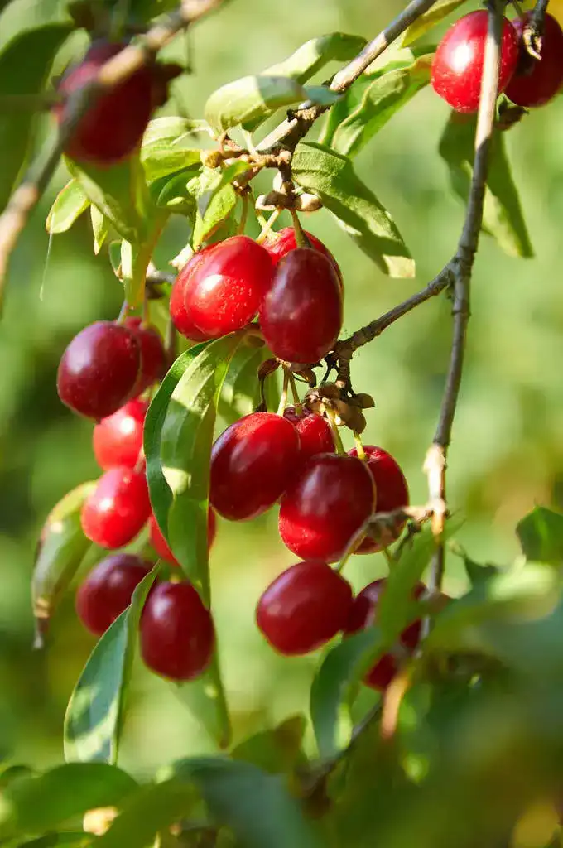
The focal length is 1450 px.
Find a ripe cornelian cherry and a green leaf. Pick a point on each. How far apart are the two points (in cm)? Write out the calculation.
Ripe cornelian cherry: at (108, 110), depth ~ 20.4 cm
Green leaf: at (105, 689), depth ~ 26.4 cm
Difference in the image plane ~ 9.2 cm
Depth difference = 26.4 - 20.4 = 6.0 cm
Straight-line distance = sqrt(difference in the image plane**2 + depth difference**2) = sqrt(9.2**2 + 6.0**2) = 11.0 cm
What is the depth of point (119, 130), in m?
0.21
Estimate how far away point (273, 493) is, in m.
0.26
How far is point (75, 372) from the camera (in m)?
0.28
